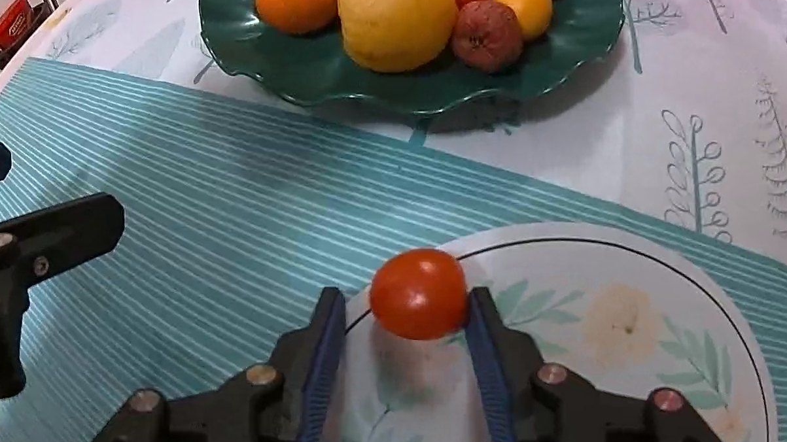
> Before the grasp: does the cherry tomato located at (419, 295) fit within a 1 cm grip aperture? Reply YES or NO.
NO.
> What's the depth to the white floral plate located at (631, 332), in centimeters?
Looks like 11.8 cm.
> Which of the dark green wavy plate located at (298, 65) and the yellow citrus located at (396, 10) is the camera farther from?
The dark green wavy plate sits farther back.
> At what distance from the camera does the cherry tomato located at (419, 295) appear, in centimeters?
Looks like 10.8 cm.
